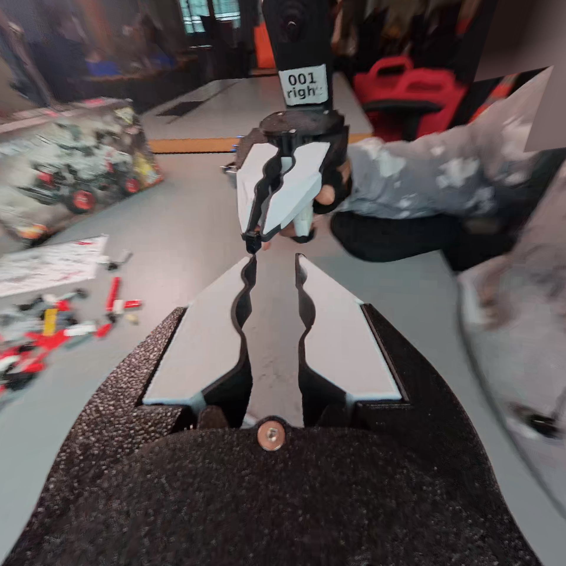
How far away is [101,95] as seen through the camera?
2278 millimetres

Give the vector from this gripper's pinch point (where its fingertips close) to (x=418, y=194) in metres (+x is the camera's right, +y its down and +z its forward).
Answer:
(0.176, -0.100, 0.155)

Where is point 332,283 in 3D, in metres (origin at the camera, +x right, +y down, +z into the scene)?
(0.023, 0.000, 0.109)

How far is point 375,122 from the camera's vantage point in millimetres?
828

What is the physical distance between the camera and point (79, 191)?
1.294ft

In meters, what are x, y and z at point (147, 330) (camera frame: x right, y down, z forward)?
(-0.141, 0.049, 0.248)

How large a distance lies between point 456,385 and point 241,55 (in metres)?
4.083

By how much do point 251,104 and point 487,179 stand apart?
854 mm

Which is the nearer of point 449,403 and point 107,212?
point 449,403

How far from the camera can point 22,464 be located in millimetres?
170

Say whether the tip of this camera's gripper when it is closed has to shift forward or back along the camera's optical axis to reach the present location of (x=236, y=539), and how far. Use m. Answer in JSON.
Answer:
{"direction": "back", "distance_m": 0.114}

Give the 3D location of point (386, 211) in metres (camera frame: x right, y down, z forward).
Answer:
(0.142, -0.099, 0.328)

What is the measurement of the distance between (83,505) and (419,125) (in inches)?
39.87

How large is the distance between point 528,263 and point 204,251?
35.3cm

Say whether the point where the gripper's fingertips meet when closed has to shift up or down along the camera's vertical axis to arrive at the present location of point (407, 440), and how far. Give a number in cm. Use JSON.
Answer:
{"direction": "down", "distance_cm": 5.1}

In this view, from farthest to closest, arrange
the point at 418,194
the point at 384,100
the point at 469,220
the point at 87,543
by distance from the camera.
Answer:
the point at 384,100, the point at 469,220, the point at 418,194, the point at 87,543

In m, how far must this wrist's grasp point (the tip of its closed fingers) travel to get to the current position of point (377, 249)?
0.190

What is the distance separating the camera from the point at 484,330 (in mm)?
217

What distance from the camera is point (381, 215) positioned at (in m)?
0.336

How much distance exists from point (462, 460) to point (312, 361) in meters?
0.039

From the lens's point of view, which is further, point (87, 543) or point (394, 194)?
point (394, 194)

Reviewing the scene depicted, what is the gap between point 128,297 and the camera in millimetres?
280

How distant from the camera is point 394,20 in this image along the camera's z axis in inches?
133.46

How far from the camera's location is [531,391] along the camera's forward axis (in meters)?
0.167

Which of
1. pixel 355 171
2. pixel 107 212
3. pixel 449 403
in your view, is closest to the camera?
pixel 449 403

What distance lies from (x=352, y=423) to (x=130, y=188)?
0.553 metres

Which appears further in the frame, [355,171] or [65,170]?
[65,170]
